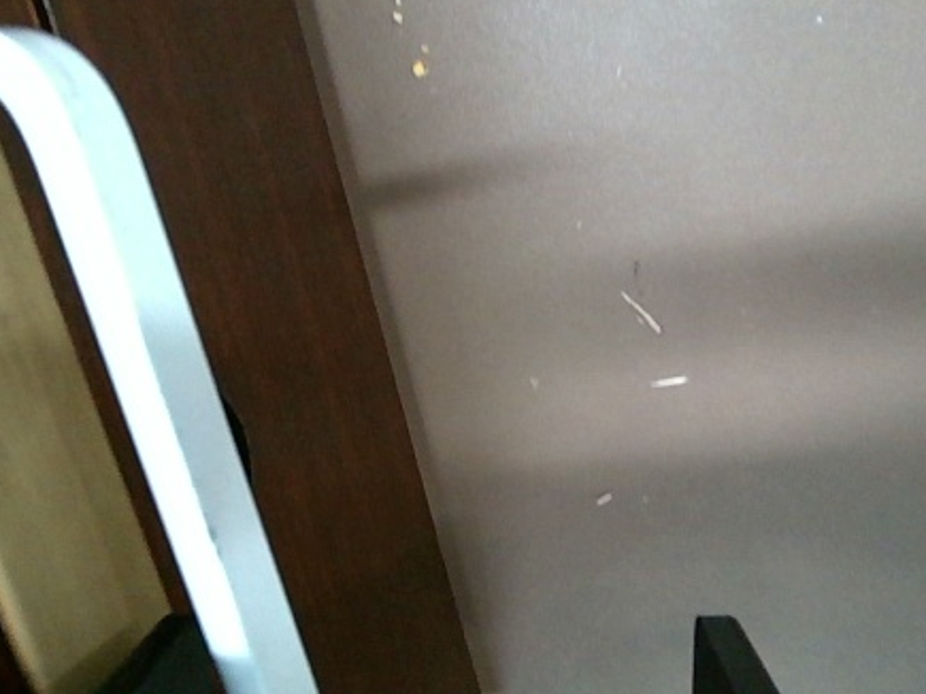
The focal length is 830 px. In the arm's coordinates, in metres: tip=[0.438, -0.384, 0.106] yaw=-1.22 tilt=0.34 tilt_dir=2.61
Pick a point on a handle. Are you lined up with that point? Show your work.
Handle: at (64, 111)
Where the gripper would land: (564, 412)
Gap right in the image ≈ -0.039 m
Gap up in the image ≈ 0.105 m
Image right, in the arm's axes = (cos(yaw), sin(yaw)) = (cos(-1.22), sin(-1.22)) = (0.344, -0.939)
Image up, in the arm's axes = (-sin(yaw), cos(yaw)) = (0.939, 0.344)
Move = gap right · image right + gap up · image up = -0.039 · (0.344, -0.939) + 0.105 · (0.939, 0.344) = (0.085, 0.073) m
Target = tip + move = (0.438, -0.384) + (0.085, 0.073) = (0.523, -0.311) m
Distance to move = √(0.085² + 0.073²) = 0.112 m
Lined up (within 0.02 m)? 0.112 ≥ 0.02, so no
